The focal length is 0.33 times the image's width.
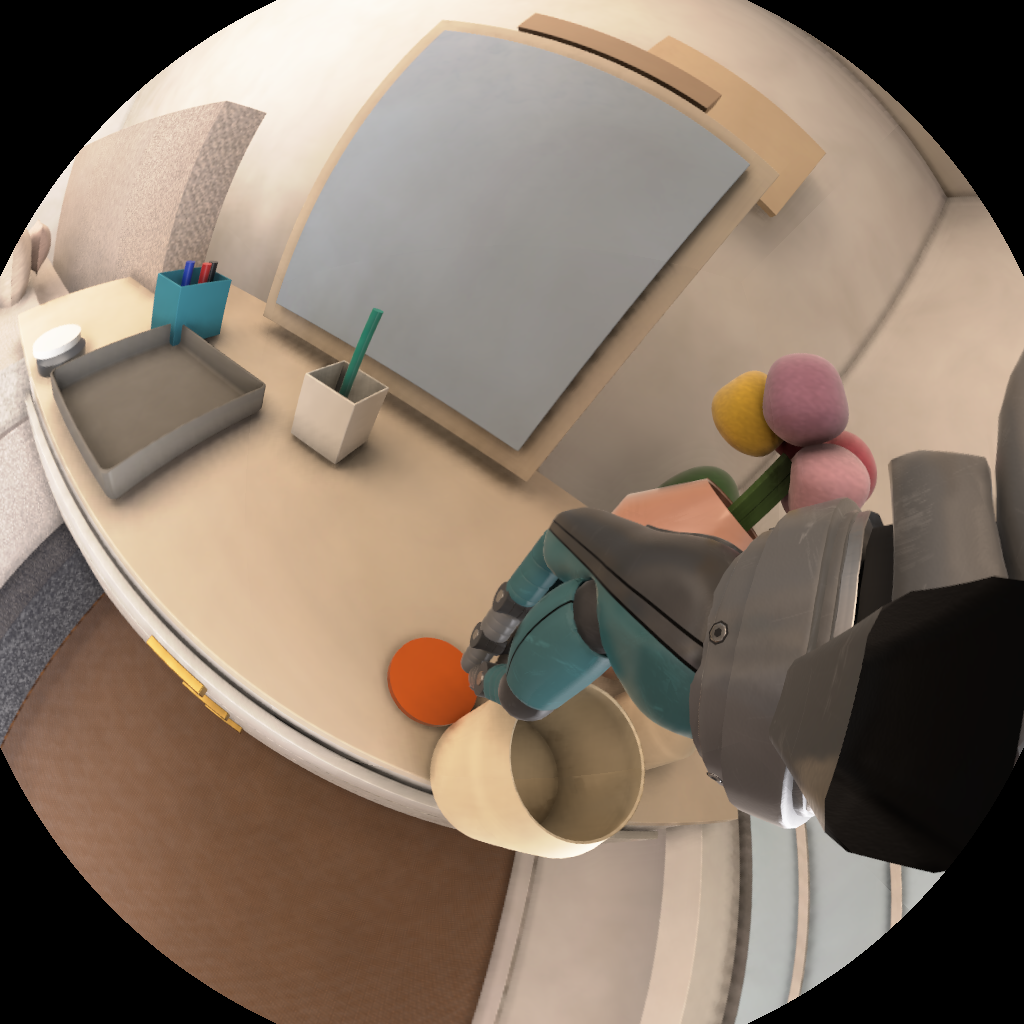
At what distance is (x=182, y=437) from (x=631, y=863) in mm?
1038

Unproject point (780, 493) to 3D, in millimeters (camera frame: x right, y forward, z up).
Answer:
(286, 283, 20)

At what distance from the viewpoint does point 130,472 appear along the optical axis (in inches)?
6.01

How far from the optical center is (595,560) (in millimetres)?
92

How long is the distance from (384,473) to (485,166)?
16.26 inches

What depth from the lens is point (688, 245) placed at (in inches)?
11.24

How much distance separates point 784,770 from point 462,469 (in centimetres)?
48.1

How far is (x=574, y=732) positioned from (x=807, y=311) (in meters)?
1.103

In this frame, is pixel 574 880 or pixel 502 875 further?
pixel 502 875

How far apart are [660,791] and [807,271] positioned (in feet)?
3.863

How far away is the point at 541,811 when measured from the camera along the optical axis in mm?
203

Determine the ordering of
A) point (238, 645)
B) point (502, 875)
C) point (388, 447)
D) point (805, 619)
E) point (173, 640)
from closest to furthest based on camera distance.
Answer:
point (805, 619)
point (238, 645)
point (173, 640)
point (388, 447)
point (502, 875)

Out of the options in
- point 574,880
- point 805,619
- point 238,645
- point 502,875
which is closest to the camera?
point 805,619

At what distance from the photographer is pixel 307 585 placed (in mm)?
240

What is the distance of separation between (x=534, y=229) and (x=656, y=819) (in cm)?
68.1

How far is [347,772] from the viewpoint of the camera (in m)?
0.239

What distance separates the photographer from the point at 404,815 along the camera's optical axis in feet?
2.067

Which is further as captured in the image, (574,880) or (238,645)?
(574,880)

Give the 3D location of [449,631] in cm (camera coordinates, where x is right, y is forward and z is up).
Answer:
(-5.7, 29.2, -10.9)

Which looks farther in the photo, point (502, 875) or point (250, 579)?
point (502, 875)

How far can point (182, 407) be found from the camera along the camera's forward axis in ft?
0.779

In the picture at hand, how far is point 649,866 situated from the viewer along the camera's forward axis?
1.265 ft

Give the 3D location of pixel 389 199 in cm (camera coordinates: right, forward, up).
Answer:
(-16.2, 29.2, 41.3)
